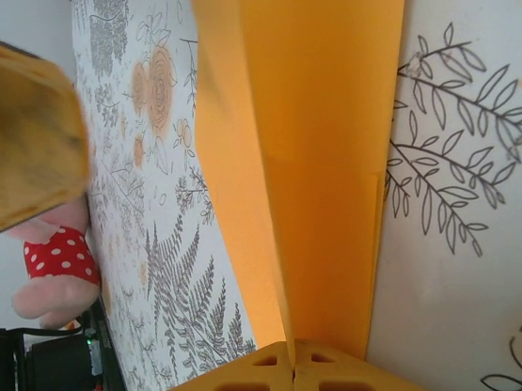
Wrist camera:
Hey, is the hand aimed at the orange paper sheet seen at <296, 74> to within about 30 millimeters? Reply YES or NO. NO
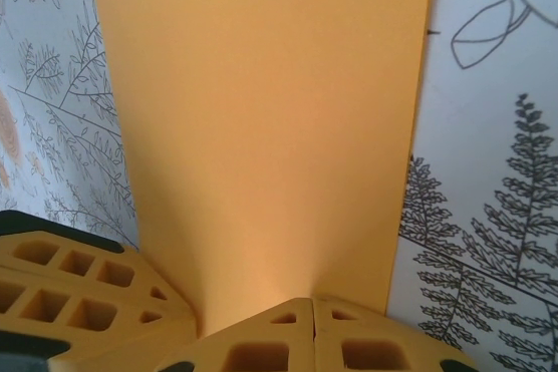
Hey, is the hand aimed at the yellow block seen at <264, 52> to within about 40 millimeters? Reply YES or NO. NO
